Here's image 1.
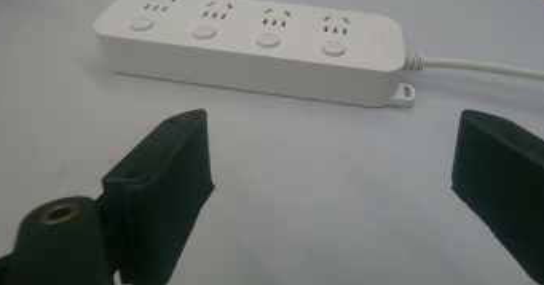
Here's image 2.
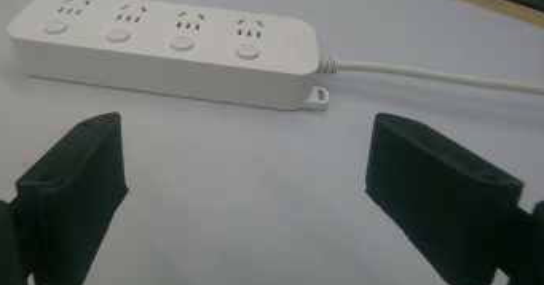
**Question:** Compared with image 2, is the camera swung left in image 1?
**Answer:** Yes

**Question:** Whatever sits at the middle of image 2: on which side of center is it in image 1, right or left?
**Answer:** Right

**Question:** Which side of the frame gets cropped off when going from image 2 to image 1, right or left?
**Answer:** Right

